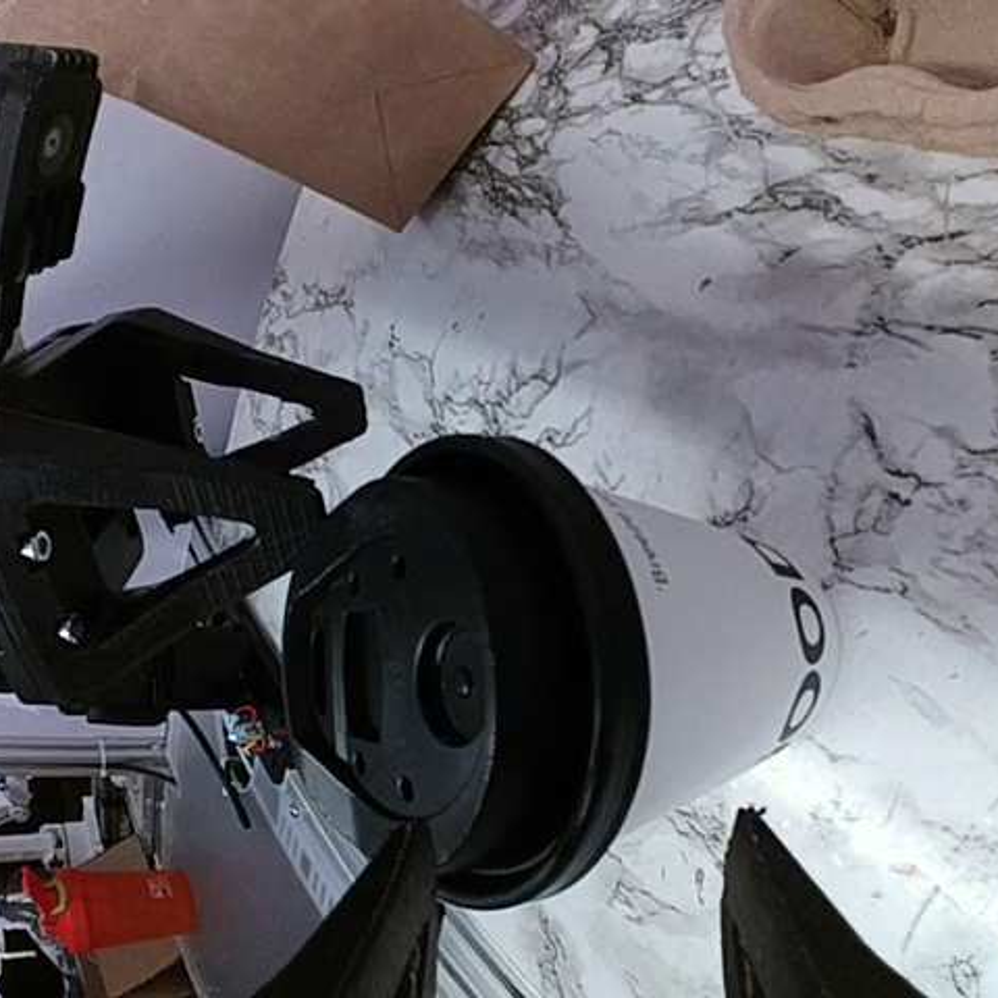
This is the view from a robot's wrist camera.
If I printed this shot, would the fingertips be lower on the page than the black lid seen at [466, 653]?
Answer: Yes
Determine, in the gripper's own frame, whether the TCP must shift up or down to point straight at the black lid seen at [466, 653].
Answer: Up
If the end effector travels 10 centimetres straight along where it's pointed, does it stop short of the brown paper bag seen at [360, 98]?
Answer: Yes
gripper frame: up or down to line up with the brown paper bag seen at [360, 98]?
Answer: Up
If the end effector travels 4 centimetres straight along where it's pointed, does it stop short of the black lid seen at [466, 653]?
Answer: No
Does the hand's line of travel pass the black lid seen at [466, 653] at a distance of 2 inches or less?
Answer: Yes
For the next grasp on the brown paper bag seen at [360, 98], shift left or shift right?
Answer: Left
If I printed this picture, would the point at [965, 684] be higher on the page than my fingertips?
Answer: Yes
